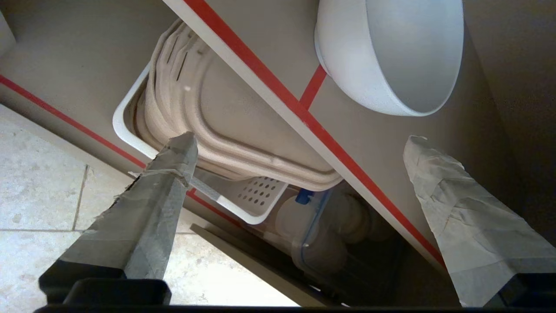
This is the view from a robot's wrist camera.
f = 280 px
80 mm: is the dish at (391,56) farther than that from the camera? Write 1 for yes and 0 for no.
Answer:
1
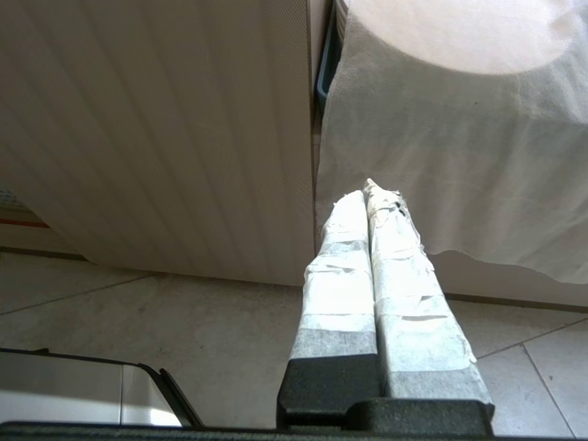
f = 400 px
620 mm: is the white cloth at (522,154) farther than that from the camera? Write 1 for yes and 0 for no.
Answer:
0
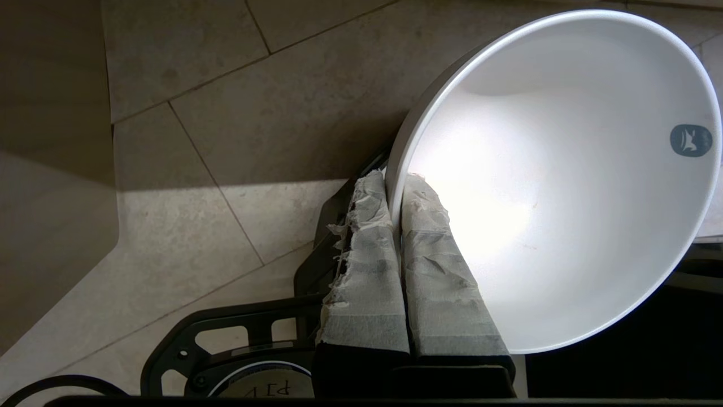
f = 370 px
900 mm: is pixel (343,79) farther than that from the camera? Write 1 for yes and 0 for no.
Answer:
0
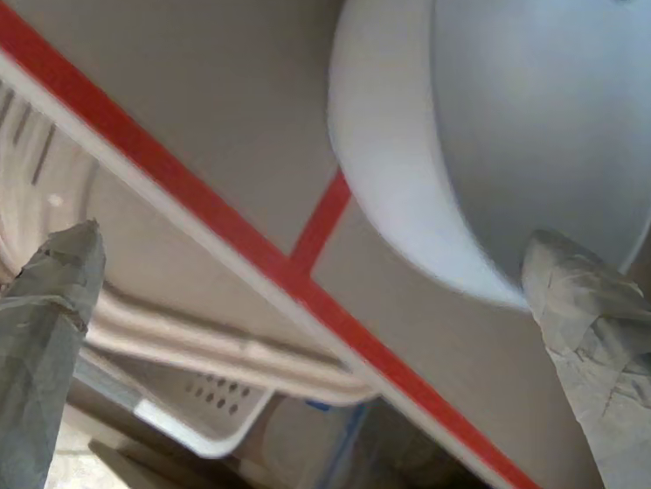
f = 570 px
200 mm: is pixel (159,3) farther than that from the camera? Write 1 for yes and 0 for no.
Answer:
0
